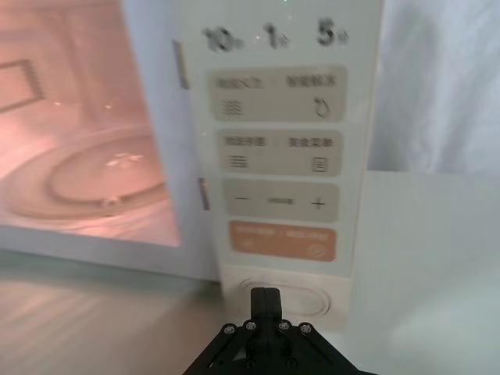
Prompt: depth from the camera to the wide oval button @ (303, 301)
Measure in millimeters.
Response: 190 mm

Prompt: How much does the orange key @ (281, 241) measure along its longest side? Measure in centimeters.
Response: 5.8 cm

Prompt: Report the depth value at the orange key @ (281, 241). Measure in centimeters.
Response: 16.8 cm

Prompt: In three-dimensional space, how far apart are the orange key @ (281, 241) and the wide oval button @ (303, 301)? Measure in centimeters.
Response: 4.9 cm

